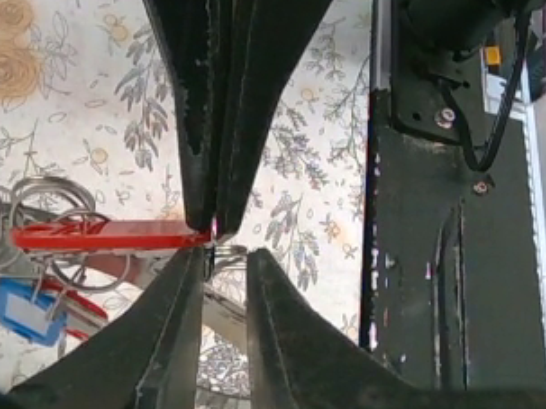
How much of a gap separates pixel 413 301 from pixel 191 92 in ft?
1.12

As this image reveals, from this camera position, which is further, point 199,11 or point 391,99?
point 391,99

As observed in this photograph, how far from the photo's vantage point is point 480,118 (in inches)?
19.80

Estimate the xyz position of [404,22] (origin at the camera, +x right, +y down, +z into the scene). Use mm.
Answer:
(96, -134, 513)

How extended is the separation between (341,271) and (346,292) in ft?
0.04

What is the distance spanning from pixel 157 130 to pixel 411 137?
6.93 inches

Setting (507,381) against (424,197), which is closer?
(507,381)

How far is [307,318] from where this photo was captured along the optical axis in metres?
0.10

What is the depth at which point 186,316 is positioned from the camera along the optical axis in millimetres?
112

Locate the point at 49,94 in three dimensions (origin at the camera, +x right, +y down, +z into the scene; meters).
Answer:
(-0.132, -0.065, 0.404)

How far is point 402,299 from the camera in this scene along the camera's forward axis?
0.43 metres

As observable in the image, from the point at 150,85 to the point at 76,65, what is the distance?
0.152 feet

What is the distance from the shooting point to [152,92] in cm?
42.9

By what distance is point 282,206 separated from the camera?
1.408 ft

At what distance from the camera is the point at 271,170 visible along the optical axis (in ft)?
1.43

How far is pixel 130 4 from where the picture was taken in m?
0.45

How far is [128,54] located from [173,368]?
0.37m

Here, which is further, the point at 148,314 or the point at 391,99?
the point at 391,99

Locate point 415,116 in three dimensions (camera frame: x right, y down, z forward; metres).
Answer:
(0.097, -0.061, 0.485)

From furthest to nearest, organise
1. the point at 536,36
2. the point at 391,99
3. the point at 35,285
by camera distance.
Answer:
the point at 536,36 > the point at 391,99 > the point at 35,285

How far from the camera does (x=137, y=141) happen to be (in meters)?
0.41

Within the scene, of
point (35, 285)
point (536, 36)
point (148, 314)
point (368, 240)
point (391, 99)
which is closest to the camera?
point (148, 314)

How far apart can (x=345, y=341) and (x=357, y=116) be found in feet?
1.29
